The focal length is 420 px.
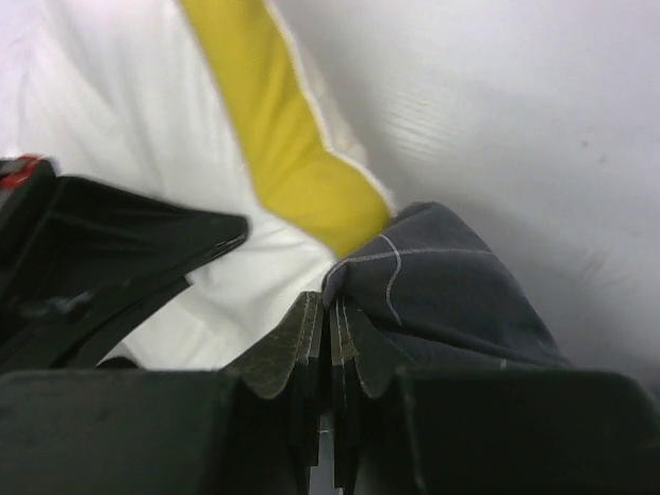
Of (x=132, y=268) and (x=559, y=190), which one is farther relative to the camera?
(x=559, y=190)

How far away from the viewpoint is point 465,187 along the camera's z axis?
0.32 meters

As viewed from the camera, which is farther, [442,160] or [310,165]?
[442,160]

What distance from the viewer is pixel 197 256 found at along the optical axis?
18.5 centimetres

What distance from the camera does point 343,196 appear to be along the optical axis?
7.77 inches

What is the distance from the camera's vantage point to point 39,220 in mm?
156

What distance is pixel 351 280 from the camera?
138 mm

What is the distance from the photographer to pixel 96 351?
151 mm

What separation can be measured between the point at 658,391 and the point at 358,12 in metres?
0.38

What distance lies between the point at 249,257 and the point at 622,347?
307 mm

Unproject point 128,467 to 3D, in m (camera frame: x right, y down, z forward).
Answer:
(-0.014, 0.015, 0.029)

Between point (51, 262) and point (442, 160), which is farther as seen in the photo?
point (442, 160)

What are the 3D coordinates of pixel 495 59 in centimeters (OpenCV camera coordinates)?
(11.9, -13.6, 29.7)

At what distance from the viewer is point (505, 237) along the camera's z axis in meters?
0.32

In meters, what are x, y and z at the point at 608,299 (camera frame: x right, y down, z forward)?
(0.216, 0.040, 0.321)

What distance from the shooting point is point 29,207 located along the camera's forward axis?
0.15 metres

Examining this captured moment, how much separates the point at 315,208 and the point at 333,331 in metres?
0.10

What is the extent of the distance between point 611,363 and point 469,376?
0.38m

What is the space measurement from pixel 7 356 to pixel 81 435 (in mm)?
136

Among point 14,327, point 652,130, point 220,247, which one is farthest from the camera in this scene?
point 652,130

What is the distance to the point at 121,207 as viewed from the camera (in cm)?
18.5

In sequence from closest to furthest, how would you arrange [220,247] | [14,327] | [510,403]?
[510,403] → [14,327] → [220,247]
